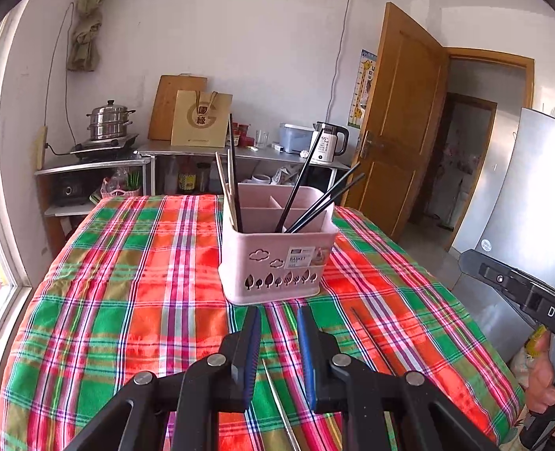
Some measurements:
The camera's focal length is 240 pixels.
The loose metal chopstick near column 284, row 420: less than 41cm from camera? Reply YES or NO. YES
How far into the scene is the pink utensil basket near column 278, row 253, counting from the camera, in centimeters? 30cm
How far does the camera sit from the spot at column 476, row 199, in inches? 82in
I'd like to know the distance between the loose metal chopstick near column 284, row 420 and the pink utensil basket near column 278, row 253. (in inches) 8in
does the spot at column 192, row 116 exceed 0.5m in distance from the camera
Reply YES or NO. YES
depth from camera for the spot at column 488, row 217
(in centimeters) 194cm
